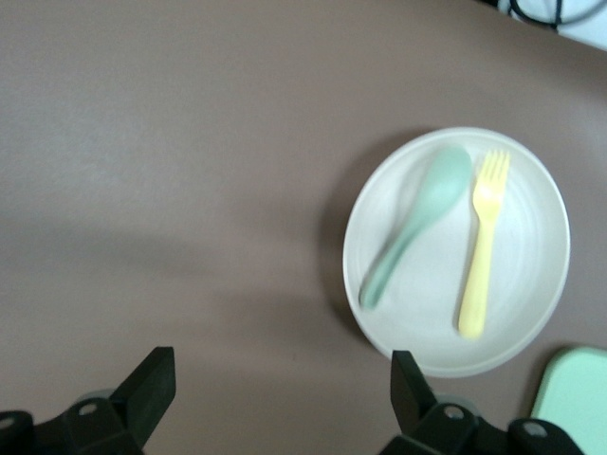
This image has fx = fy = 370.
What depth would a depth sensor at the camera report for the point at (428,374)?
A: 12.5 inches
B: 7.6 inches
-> A
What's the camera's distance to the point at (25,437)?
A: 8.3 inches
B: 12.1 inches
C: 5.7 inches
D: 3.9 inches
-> D
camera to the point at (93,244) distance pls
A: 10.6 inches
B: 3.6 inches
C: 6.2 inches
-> A
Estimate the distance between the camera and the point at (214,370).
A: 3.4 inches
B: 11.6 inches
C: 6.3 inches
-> B
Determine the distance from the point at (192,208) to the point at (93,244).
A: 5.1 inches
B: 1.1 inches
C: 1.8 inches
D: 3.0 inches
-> D
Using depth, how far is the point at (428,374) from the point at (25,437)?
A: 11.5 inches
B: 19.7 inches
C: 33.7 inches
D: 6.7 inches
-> A
